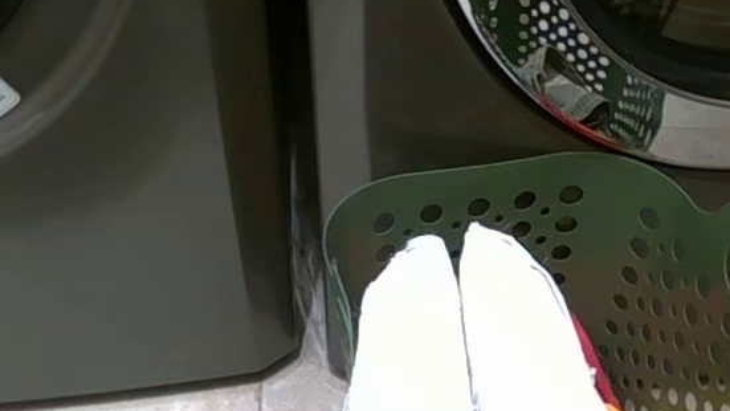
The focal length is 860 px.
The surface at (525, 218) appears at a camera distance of 69.1 cm.
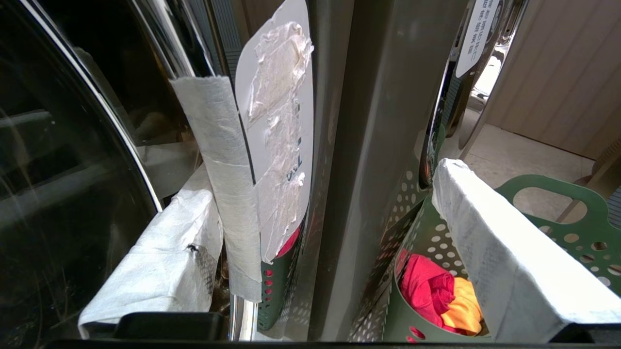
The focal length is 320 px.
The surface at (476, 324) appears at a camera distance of 44.0 cm.
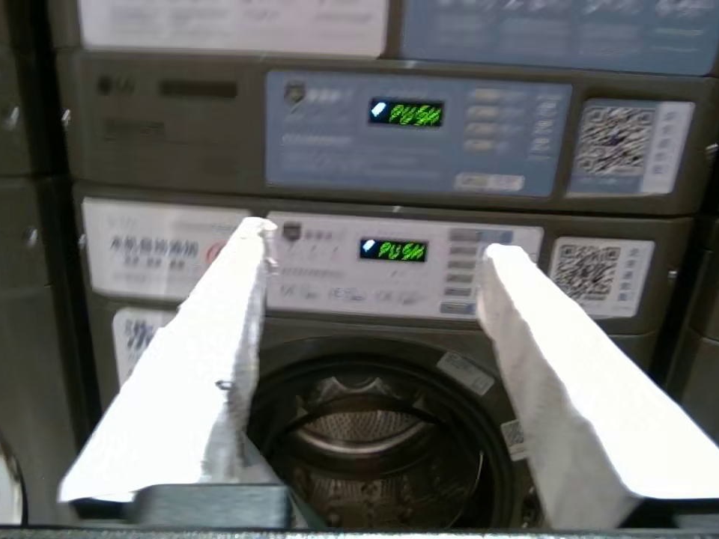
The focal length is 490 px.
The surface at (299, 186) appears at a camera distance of 44.8 cm.
